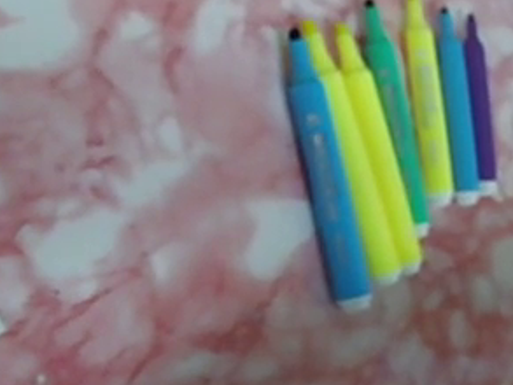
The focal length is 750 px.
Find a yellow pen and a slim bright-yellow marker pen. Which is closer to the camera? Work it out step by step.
Yellow pen: at (361, 88), depth ~ 32.9 cm
Slim bright-yellow marker pen: at (429, 118), depth ~ 37.7 cm
Compare the depths: 32.9 < 37.7
Closer to the camera: yellow pen
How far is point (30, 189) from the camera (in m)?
0.215
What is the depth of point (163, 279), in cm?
25.3
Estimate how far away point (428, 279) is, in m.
0.386
